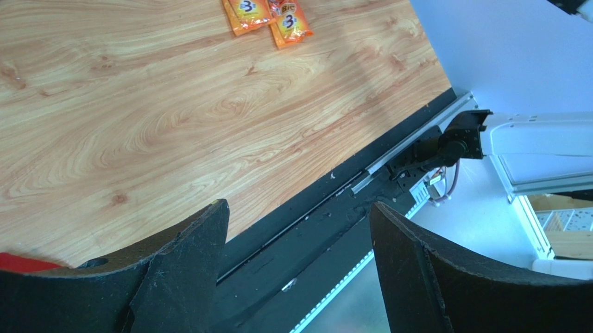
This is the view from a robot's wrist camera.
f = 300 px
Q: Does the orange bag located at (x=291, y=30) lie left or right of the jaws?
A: left
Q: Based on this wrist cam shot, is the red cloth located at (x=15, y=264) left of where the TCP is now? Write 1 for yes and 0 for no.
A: 1
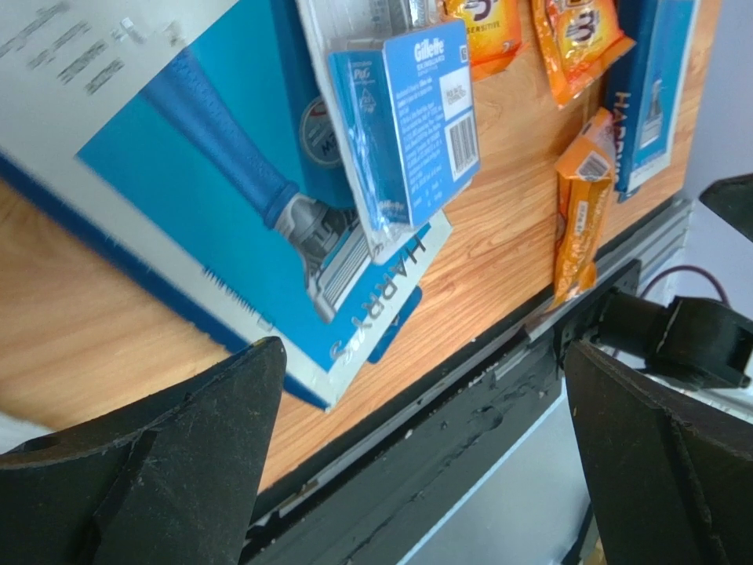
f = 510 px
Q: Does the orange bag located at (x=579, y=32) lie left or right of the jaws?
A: right
